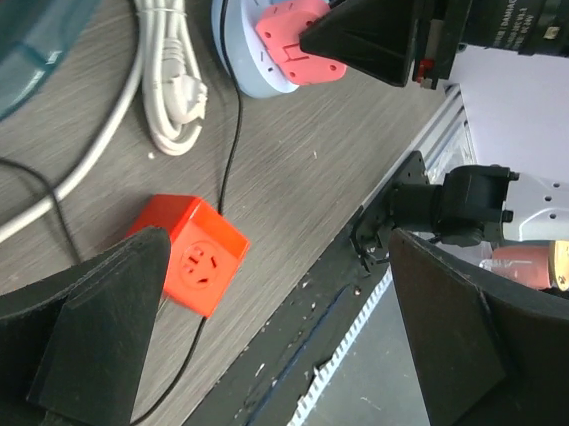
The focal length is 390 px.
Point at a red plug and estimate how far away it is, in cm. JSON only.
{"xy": [280, 26], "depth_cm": 27.4}
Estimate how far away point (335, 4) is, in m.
0.26
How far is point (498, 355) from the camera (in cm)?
7.5
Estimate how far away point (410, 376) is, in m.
0.58
